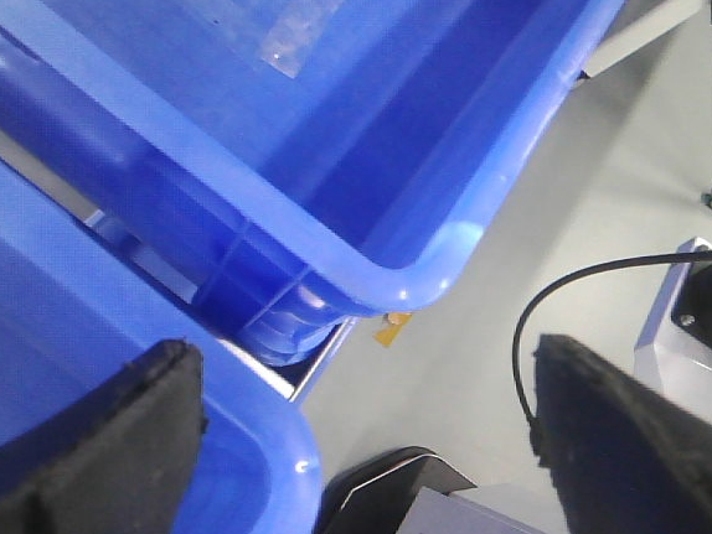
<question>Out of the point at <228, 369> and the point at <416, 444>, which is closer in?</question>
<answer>point at <228, 369></answer>
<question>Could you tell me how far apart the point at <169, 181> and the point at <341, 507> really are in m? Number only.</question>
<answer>0.858</answer>
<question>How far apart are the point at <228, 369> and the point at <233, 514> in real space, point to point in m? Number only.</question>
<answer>0.047</answer>
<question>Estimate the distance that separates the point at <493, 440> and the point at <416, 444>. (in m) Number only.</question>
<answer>0.156</answer>
